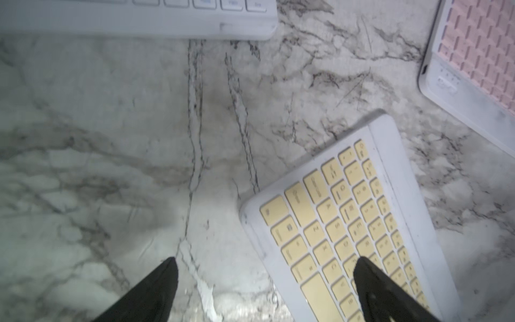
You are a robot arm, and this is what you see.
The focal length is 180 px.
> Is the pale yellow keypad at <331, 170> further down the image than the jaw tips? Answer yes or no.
no
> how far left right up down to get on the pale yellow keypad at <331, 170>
55 millimetres right; 18 millimetres up
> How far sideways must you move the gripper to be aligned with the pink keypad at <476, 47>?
216 millimetres right
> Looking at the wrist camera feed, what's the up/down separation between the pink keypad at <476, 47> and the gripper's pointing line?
105 millimetres up
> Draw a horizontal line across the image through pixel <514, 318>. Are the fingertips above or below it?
above
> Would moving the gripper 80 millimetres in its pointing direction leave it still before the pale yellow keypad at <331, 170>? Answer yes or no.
no
